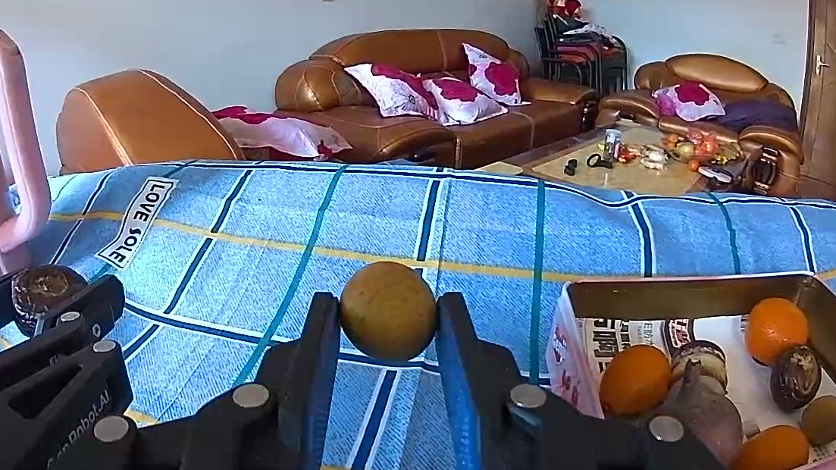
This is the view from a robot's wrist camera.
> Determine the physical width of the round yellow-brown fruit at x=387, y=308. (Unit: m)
0.024 m
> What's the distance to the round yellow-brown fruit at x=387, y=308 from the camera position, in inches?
4.4 in
